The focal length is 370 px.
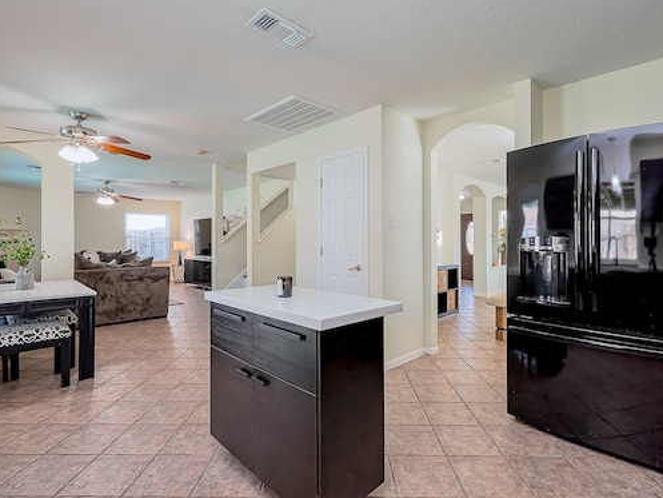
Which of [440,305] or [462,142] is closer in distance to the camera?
[462,142]

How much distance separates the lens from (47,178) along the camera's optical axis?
435 cm

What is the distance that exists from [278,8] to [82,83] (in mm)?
2013

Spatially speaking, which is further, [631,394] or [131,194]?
[131,194]

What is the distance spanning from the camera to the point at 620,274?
2.07m

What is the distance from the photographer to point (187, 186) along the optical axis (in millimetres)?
9019

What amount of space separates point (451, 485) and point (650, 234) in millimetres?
1700

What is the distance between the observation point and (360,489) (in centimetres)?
169

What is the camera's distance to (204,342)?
4.51m

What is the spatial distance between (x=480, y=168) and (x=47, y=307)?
641cm

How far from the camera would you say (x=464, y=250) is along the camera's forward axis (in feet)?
37.7

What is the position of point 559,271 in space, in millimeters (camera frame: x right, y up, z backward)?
(1433, -139, -2297)

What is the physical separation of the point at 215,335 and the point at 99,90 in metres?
2.50

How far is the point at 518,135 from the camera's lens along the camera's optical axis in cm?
300

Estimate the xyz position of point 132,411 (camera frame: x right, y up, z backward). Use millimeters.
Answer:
(-1439, -1174, -2724)

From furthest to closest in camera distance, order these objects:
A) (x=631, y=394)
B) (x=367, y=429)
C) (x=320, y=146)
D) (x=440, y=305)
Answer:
(x=440, y=305) → (x=320, y=146) → (x=631, y=394) → (x=367, y=429)

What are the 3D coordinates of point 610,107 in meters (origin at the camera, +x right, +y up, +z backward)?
(2.15, 1.09, -2.78)

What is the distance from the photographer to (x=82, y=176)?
7721 millimetres

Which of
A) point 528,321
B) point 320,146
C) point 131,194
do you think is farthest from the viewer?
point 131,194

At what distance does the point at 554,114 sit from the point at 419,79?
1.21 meters

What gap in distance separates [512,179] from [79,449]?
127 inches

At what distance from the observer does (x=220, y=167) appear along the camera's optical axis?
661 centimetres
